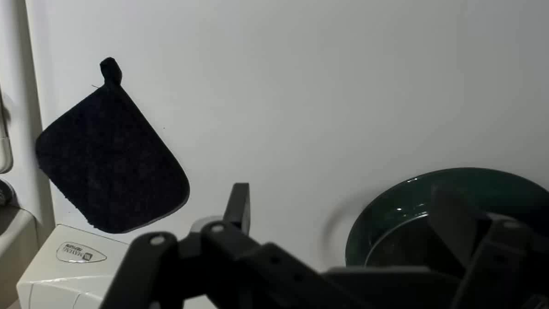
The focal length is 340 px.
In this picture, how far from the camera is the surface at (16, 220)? 0.468 meters
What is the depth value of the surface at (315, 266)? 0.428 meters
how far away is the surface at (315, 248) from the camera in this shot 0.415 meters
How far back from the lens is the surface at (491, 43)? 0.280 meters
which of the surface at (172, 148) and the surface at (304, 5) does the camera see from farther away the surface at (172, 148)
